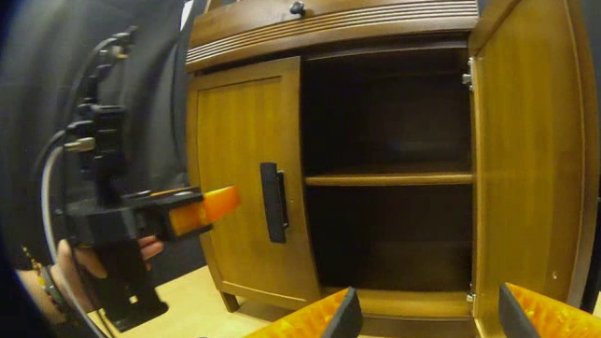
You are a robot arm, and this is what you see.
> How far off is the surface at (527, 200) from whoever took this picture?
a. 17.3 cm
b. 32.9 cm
a.
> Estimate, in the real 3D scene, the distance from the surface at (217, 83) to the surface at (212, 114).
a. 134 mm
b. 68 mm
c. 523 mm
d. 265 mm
b.
